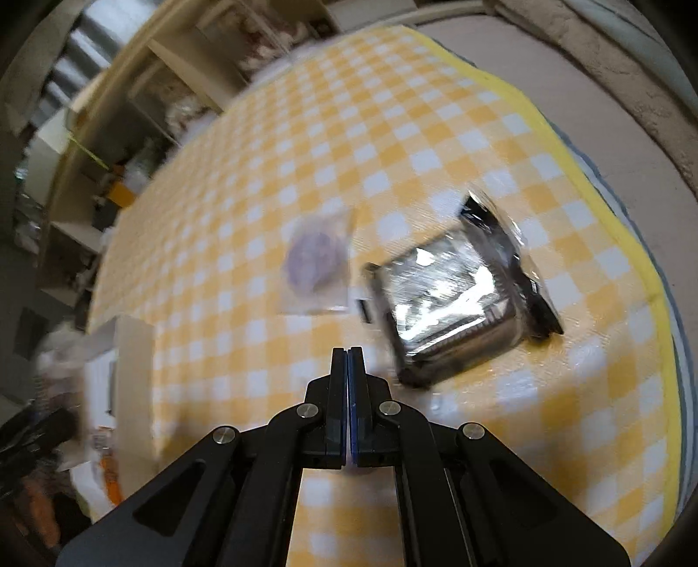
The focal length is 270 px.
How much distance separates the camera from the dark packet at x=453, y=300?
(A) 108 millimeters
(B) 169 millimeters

A

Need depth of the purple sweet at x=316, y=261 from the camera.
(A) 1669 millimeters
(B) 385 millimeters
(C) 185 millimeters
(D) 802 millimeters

C

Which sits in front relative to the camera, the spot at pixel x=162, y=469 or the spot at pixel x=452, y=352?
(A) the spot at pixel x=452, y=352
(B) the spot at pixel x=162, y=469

A

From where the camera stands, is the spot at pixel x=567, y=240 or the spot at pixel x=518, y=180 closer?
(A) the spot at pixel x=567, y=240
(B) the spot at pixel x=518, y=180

A

